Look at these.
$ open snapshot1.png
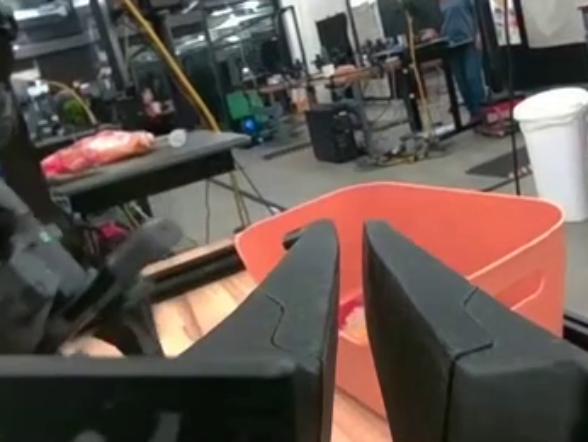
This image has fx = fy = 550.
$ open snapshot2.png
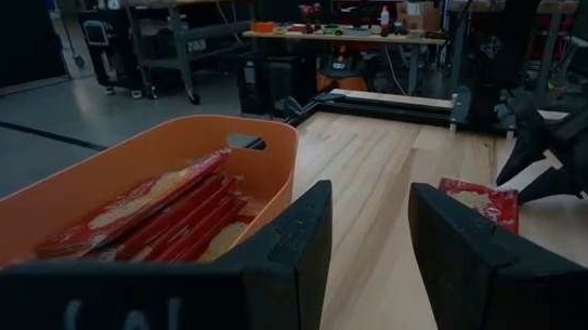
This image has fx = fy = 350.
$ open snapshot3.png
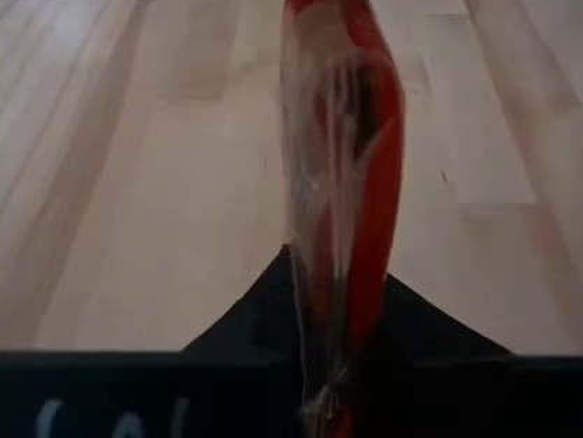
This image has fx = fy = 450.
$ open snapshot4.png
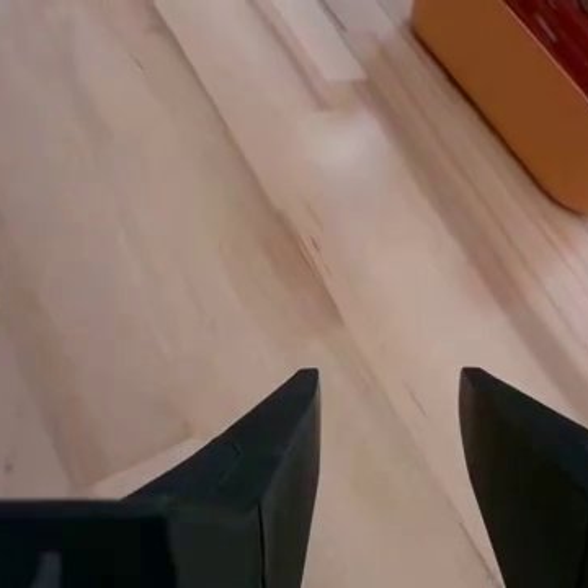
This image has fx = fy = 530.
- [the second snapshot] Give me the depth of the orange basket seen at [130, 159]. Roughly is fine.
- 39 centimeters
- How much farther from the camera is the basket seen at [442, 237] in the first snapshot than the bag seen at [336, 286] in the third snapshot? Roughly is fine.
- 44 centimeters
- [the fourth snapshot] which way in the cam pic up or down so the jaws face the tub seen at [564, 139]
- up
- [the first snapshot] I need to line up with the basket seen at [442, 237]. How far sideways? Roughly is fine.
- 12 centimeters right
